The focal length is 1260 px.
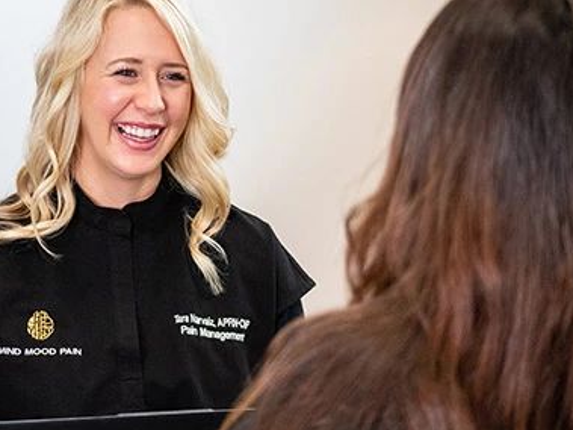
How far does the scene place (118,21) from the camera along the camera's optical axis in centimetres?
197

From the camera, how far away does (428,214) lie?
3.23ft

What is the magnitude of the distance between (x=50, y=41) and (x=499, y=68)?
1.18 metres

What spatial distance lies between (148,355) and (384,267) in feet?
3.19

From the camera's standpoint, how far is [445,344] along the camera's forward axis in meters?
0.98

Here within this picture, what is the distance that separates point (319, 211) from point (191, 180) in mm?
1014

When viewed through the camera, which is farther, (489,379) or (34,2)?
(34,2)

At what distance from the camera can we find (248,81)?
2.88 metres

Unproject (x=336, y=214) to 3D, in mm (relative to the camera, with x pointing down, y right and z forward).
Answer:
(-2, 122, 3096)

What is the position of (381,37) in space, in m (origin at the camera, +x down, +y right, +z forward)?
(-0.43, 0.23, 3.07)

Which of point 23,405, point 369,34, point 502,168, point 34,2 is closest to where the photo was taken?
point 502,168

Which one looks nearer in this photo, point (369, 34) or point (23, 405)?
point (23, 405)

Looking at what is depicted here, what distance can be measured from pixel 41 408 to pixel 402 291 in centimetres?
101

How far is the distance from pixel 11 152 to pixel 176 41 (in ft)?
2.41

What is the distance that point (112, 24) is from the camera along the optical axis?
1966 mm

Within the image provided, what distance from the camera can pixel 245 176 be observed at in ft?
9.59

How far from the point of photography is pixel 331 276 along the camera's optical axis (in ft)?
10.2

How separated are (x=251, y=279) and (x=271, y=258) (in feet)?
0.18

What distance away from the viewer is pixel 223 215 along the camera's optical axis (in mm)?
2076

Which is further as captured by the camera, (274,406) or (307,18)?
(307,18)

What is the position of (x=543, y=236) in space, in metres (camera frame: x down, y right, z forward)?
(0.02, 0.20, 0.97)

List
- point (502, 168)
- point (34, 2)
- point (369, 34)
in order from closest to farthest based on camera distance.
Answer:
1. point (502, 168)
2. point (34, 2)
3. point (369, 34)

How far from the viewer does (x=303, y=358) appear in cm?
99
